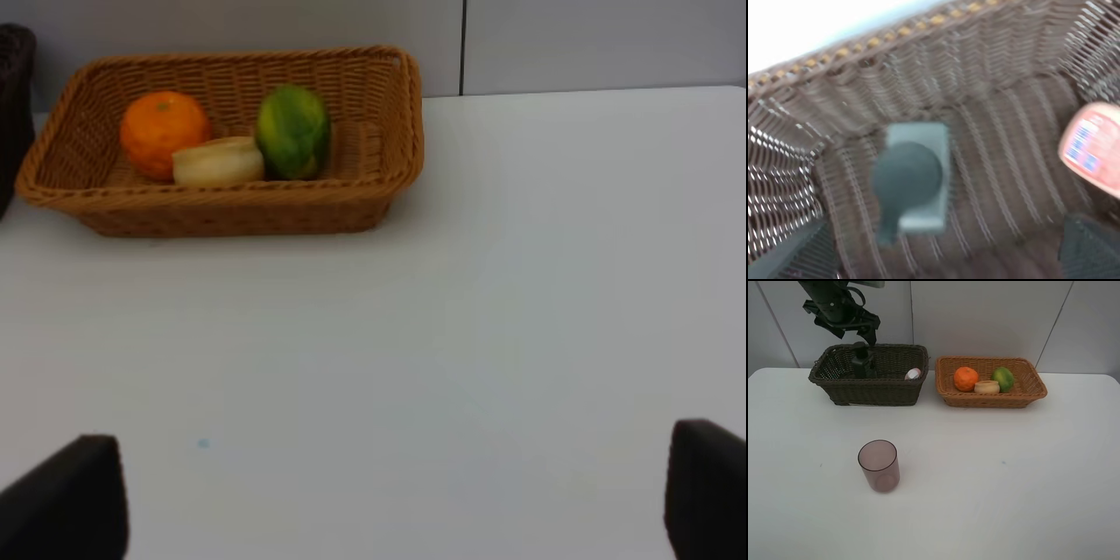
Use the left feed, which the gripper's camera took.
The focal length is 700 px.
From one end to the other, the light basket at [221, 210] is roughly 30 cm.
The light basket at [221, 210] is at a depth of 53 cm.
